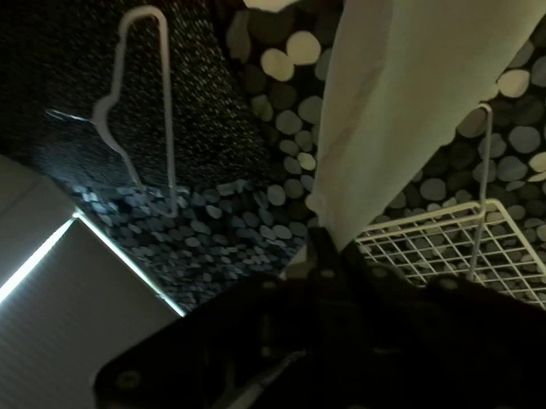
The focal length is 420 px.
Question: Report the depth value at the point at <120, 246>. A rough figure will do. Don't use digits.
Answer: One hundred thirty-one centimetres.

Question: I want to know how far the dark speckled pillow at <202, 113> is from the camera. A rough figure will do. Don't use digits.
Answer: Sixty-nine centimetres.

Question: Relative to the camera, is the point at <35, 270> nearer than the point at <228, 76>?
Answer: No.

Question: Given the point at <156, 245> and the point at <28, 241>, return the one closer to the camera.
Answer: The point at <28, 241>.

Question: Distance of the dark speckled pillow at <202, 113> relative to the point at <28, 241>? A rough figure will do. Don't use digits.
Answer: Sixty-seven centimetres.

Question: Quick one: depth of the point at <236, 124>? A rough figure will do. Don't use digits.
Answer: Seventy centimetres.

